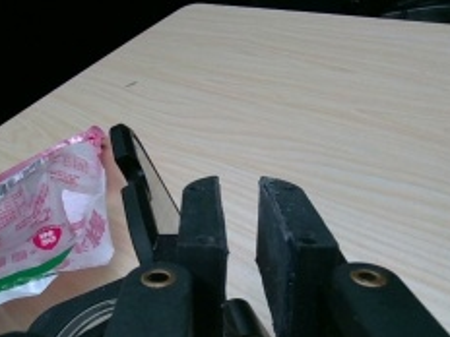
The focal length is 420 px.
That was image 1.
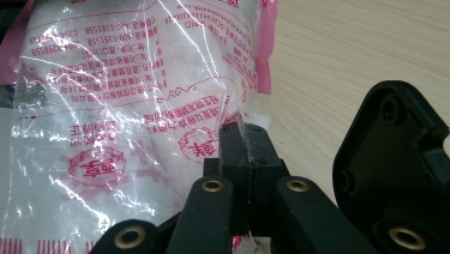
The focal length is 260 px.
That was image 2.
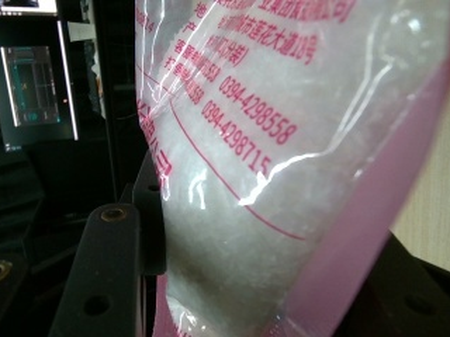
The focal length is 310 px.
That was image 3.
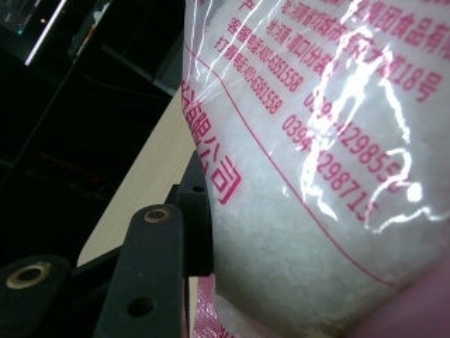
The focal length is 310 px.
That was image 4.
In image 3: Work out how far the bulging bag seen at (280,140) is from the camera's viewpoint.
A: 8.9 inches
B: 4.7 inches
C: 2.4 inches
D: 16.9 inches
C
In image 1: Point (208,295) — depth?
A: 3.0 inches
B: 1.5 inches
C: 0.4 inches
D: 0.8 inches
A
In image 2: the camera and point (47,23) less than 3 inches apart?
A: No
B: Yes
A
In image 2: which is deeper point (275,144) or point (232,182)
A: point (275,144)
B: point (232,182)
A
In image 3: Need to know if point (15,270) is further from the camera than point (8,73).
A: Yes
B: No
B
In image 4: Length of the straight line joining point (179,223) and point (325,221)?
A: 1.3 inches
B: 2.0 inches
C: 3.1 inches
A
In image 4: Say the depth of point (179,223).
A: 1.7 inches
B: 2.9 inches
B
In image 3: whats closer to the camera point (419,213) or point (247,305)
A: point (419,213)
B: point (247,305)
B
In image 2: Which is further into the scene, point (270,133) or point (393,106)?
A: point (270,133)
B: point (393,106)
A
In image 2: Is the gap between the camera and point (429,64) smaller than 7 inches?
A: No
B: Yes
A
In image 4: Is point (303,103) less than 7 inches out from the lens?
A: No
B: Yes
B
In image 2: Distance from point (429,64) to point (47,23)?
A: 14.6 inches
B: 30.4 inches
A
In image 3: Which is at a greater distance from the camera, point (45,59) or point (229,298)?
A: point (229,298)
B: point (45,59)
B
